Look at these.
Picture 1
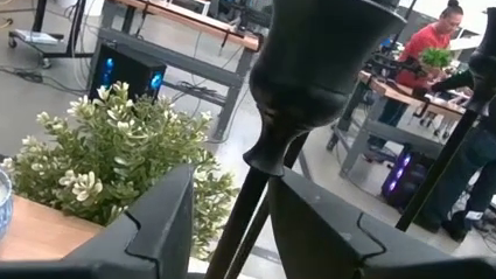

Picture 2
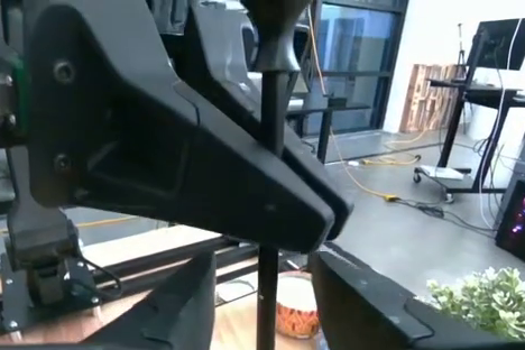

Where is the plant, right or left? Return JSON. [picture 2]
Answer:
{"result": "right"}
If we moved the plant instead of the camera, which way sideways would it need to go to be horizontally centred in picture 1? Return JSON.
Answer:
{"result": "right"}
